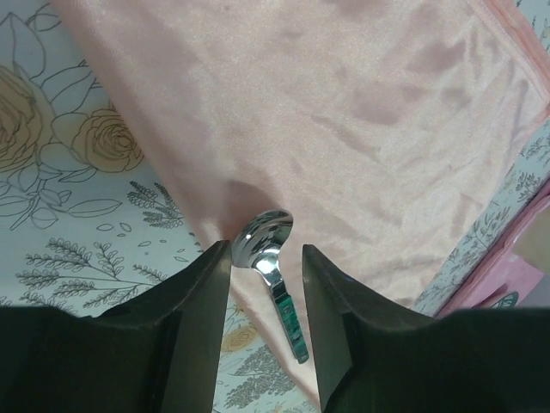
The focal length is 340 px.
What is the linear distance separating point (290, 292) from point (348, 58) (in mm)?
160

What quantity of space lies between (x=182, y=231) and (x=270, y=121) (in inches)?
2.75

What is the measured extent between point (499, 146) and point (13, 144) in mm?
341

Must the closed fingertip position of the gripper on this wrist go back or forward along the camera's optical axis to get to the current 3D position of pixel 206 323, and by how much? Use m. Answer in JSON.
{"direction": "back", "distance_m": 0.054}

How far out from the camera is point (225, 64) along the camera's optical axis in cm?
13.8

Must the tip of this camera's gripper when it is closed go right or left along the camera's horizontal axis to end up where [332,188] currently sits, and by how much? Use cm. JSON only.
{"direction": "right", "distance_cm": 4.1}

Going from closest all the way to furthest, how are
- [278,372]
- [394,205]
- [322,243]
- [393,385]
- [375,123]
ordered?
1. [393,385]
2. [375,123]
3. [322,243]
4. [394,205]
5. [278,372]

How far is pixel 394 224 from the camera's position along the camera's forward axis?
0.896 ft

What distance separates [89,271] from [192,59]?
0.11 m

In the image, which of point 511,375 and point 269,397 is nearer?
point 511,375

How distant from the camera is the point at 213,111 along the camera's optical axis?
14.6 centimetres

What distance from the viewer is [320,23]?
0.15 metres

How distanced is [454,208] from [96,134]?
0.30 meters

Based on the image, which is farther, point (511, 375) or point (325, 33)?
point (325, 33)

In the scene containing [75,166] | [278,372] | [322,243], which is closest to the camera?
[75,166]

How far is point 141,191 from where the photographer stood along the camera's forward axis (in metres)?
0.15

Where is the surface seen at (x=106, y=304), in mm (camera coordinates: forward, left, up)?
(172, 83, -49)

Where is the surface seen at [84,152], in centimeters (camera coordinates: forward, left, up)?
(12.9, 7.1, 2.2)

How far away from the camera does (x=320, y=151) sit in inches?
7.45

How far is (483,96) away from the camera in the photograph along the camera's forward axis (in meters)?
0.24

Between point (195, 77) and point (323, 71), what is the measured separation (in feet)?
0.21

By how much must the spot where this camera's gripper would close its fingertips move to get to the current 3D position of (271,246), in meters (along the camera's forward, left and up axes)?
(0.036, -0.003, -0.002)

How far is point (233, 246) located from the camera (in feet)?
0.61

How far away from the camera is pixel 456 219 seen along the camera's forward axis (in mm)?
324

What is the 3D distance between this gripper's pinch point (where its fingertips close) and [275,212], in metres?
0.04

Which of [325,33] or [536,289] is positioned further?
[536,289]

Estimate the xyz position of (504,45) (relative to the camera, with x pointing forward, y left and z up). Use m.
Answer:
(0.222, -0.157, 0.109)
